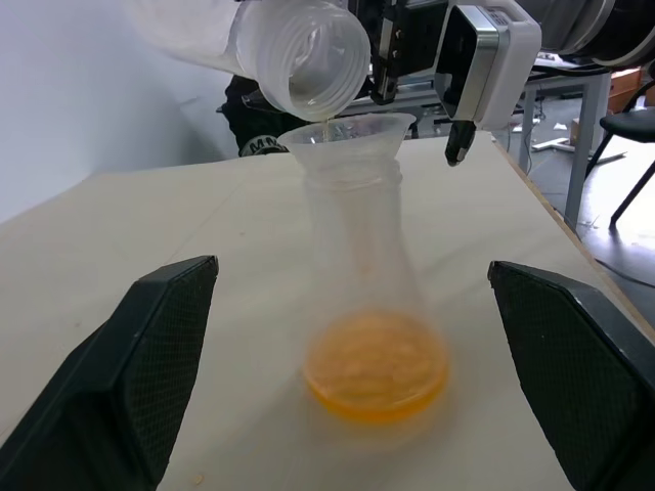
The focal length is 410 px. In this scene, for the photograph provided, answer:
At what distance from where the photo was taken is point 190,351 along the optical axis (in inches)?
3.20

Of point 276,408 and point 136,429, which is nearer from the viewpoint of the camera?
point 136,429

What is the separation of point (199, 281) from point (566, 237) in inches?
13.69

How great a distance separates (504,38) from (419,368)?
168 mm

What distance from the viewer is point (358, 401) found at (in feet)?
0.702

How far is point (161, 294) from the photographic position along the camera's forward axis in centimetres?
7.1

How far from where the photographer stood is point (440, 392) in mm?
213

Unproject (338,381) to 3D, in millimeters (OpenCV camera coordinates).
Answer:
(6, 77, 231)

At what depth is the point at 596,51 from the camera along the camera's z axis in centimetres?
26.6

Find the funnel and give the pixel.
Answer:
[346, 138]

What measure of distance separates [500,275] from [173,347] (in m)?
0.073

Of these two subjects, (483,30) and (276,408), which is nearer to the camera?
(483,30)

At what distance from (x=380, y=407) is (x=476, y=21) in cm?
18.4

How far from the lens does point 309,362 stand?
24.8 centimetres

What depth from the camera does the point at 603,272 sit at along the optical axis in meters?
0.292

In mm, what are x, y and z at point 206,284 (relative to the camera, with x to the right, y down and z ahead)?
(-28, 9, 94)

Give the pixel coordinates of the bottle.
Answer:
(369, 306)

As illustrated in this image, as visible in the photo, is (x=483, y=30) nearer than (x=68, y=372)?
No

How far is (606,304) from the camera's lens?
70 mm

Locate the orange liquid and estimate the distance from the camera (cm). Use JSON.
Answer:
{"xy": [376, 367], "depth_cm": 23.4}
